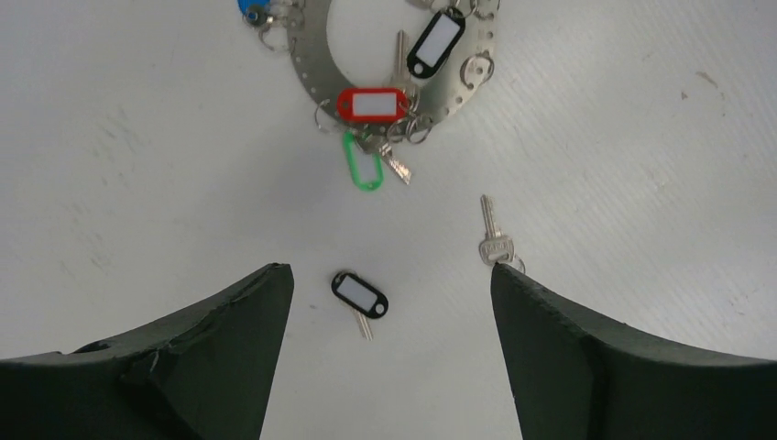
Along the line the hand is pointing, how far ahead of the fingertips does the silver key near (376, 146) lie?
139 mm more.
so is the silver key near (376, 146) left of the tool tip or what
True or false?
true
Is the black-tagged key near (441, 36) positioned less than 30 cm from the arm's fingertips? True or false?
true
